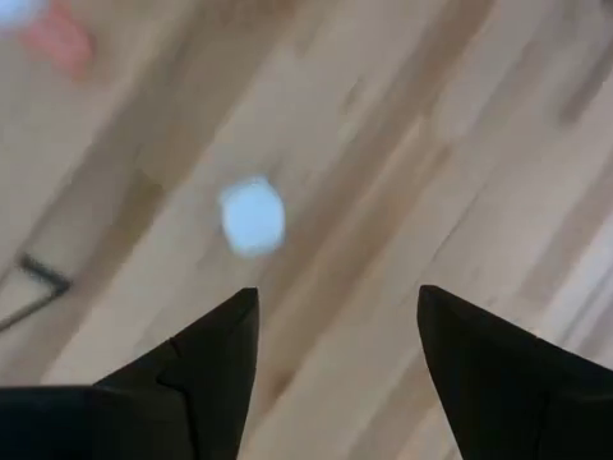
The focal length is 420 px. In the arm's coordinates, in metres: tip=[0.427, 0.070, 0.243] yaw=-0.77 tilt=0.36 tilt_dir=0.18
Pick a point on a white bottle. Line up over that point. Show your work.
White bottle: at (254, 216)
Spot straight below the gripper: (263, 249)
Error right in the picture ≈ -0.006 m
Error up in the picture ≈ 0.022 m
Picture right, in the arm's axes = (cos(yaw), sin(yaw)) = (cos(-0.77), sin(-0.77)) = (0.718, -0.696)
Picture up, in the arm's axes = (-sin(yaw), cos(yaw)) = (0.696, 0.718)
Move = error right · picture right + error up · picture up = -0.006 · (0.718, -0.696) + 0.022 · (0.696, 0.718) = (0.011, 0.020) m
New position = tip + move = (0.427, 0.070) + (0.011, 0.020) = (0.438, 0.090) m
Length of the move = √(0.011² + 0.020²) = 0.023 m
Lined up to begin with (within 0.02 m)? 0.023 ≥ 0.02, so no
